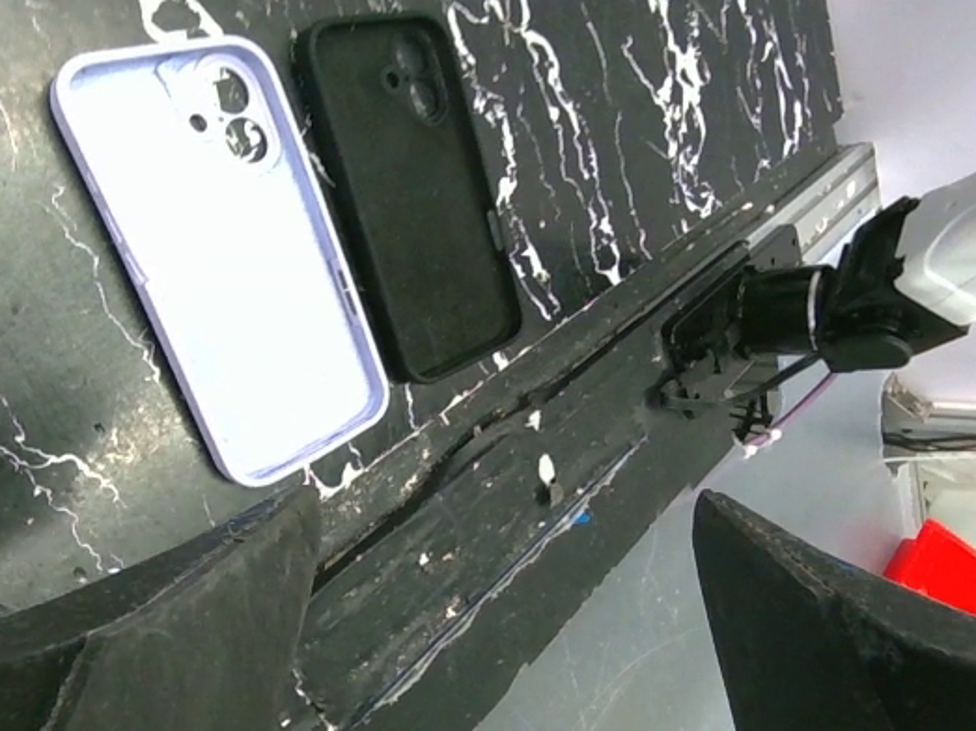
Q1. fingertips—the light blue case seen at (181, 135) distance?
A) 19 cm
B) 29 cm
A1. A) 19 cm

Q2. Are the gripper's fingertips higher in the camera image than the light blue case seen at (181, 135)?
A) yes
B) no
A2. B) no

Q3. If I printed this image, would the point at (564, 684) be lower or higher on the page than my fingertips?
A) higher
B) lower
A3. B) lower

